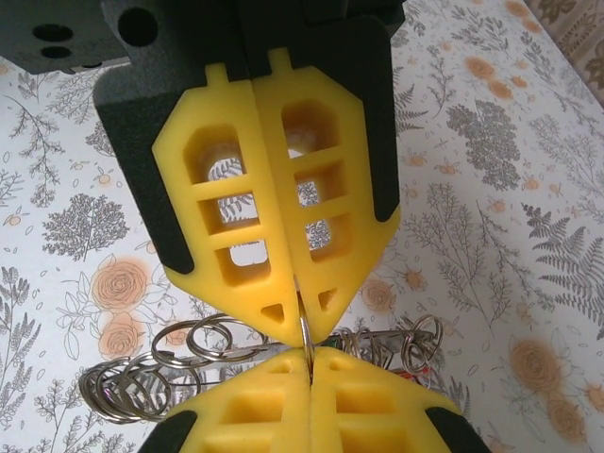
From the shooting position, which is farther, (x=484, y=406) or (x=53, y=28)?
(x=484, y=406)

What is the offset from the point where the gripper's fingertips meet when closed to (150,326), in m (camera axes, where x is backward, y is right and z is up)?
(-0.175, -0.114, -0.037)

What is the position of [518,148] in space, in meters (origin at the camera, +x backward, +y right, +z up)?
(-0.420, 0.246, 0.089)

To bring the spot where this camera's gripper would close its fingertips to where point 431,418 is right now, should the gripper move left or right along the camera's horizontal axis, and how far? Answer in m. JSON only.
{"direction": "right", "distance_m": 0.019}

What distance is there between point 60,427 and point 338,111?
0.898ft

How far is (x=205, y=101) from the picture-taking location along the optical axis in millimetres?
63

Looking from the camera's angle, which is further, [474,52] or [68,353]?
[474,52]

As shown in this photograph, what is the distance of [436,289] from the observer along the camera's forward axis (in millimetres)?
320

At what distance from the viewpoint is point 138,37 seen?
6.0 centimetres

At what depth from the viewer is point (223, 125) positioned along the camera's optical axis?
0.066 m

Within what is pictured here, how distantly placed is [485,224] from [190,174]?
0.355 m

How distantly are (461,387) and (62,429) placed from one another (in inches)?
11.06

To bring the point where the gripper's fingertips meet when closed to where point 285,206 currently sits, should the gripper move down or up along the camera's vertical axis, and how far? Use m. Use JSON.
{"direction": "up", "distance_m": 0.040}

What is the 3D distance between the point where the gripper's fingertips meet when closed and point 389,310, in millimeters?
225

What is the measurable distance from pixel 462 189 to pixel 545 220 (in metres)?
0.093

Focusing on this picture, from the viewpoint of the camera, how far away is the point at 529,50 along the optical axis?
20.33 inches

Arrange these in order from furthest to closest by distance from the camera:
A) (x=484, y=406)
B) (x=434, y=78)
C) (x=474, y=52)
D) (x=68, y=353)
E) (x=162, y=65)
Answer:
(x=474, y=52)
(x=434, y=78)
(x=484, y=406)
(x=68, y=353)
(x=162, y=65)

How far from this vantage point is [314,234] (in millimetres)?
325

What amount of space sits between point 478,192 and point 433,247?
0.091 m

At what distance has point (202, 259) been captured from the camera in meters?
0.074

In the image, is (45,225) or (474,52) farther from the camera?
(474,52)

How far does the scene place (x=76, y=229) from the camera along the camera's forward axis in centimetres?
29.2

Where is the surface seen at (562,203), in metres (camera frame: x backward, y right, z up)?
(-0.392, 0.276, 0.025)

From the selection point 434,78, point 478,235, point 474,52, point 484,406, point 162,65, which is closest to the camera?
point 162,65

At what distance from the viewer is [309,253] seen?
3.11 inches

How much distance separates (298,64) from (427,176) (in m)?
0.338

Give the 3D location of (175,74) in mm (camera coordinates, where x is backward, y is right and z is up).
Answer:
(-61, -22, 25)
